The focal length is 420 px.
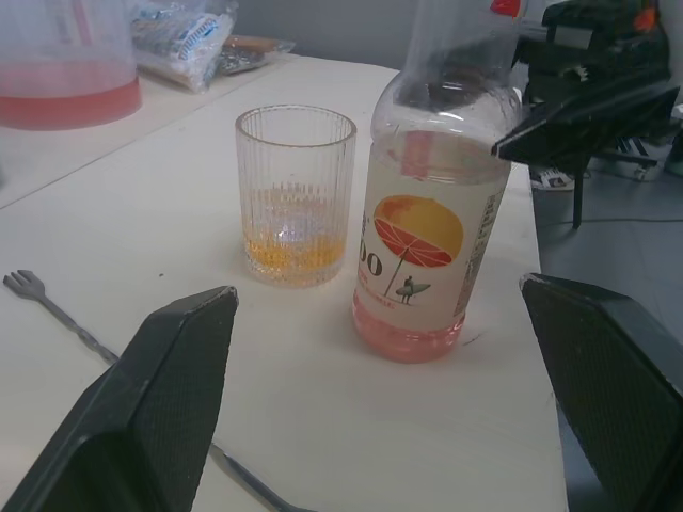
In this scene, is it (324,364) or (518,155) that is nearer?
(518,155)

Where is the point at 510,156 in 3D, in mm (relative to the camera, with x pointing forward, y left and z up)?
(162, -65, 38)

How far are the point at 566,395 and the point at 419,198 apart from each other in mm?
106

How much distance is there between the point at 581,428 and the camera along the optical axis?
0.078 metres

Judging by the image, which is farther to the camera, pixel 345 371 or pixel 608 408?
pixel 345 371

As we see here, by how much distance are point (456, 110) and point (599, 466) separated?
0.420ft

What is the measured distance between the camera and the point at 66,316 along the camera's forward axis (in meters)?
0.229

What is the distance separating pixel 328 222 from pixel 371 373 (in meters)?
0.088

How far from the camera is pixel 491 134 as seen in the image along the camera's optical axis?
0.163 metres

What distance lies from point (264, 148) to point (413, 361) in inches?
5.35

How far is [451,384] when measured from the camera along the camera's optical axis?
21.4 centimetres

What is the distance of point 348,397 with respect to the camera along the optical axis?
204mm

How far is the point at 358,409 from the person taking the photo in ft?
0.653

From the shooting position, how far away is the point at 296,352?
22.5cm

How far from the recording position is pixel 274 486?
167 mm

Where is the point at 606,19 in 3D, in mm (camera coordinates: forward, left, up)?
(181, -114, 101)

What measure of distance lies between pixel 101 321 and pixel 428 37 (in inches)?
8.49

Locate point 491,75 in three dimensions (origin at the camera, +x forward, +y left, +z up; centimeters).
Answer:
(15.8, -5.6, 6.7)

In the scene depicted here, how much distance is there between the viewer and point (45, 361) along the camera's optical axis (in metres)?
0.206

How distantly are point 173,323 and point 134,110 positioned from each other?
493 millimetres

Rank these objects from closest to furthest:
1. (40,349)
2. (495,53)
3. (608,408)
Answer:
(608,408) < (495,53) < (40,349)

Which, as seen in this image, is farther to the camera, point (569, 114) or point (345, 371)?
point (345, 371)

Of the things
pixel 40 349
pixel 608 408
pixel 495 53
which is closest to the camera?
pixel 608 408
